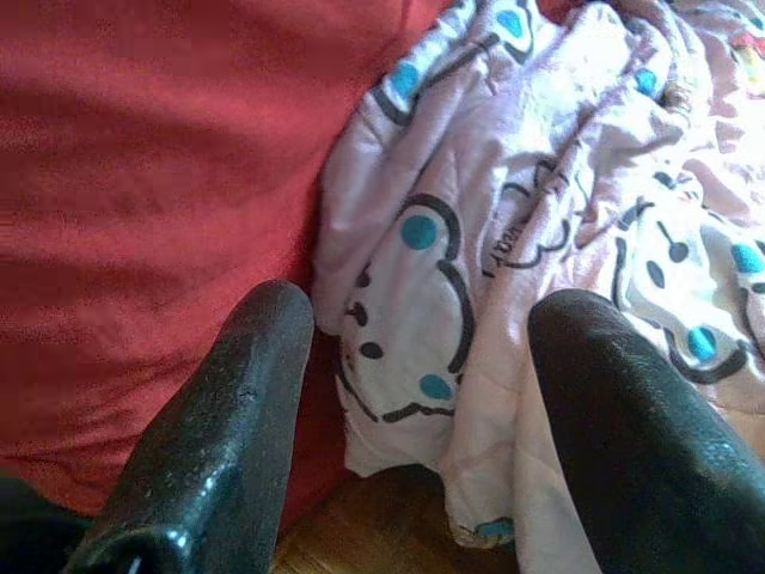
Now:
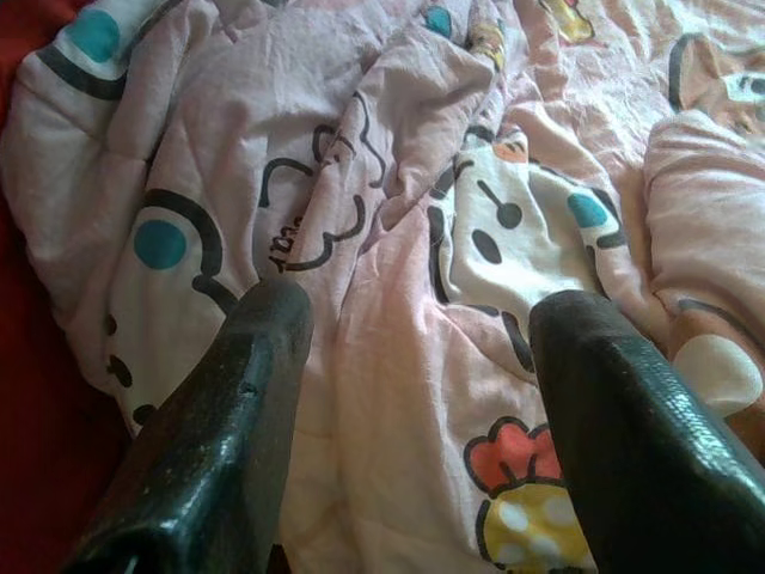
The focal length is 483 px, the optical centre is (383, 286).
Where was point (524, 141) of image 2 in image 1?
[699, 191]
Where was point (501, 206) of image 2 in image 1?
[673, 244]
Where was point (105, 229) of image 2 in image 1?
[383, 215]
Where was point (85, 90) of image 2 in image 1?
[391, 118]
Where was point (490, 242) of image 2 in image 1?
[659, 271]
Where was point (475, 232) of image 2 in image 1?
[648, 262]
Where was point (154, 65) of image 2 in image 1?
[441, 106]
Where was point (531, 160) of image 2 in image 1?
[703, 207]
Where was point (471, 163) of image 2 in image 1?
[653, 205]
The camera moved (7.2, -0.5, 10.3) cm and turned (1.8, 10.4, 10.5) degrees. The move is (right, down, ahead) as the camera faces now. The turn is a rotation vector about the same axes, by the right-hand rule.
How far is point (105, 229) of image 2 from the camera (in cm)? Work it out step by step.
Same point in image 1: (383, 215)
Lens distortion: small
With the camera's turn undone = (383, 215) rotated by (-1.8, -10.4, -10.5) degrees = (283, 239)
Parallax in x = 283 - 105 = 178 px
Pixels from centre = 283 - 383 = -100 px
Depth = (focal length · move right - pixels from centre · move ahead) / parallax = (483 · 7.2 - (-100) · 10.3) / 178 = (3477.6 - (-1030)) / 178 = 4507.6 / 178 = 25.3 cm
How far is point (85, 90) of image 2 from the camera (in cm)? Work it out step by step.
Same point in image 1: (391, 118)
Lens distortion: small
With the camera's turn undone = (391, 118) rotated by (-1.8, -10.4, -10.5) degrees = (274, 141)
Parallax in x = 274 - 85 = 189 px
Pixels from centre = 274 - 383 = -109 px
Depth = (focal length · move right - pixels from centre · move ahead) / parallax = (483 · 7.2 - (-109) · 10.3) / 189 = (3477.6 - (-1122.7)) / 189 = 4600.3 / 189 = 24.3 cm
